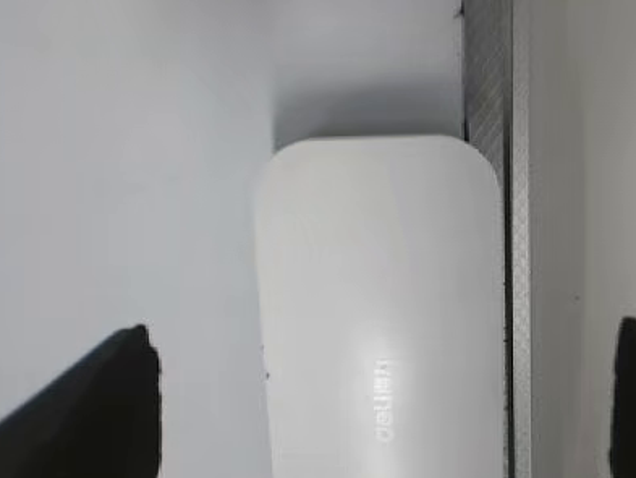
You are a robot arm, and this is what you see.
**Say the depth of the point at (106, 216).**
Close to 23.8 cm.

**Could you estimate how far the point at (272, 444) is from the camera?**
About 24.7 cm from the camera.

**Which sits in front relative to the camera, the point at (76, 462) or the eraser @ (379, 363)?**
It's the point at (76, 462).

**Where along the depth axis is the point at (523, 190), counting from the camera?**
Roughly 22.5 cm.

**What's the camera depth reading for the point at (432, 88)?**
Its depth is about 21.5 cm.

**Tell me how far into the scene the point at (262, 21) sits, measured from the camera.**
Its depth is about 21.5 cm.

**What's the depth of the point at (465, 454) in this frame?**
24.3 cm or so.

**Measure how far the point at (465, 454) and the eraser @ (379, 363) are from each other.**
I'd say 3.9 cm.

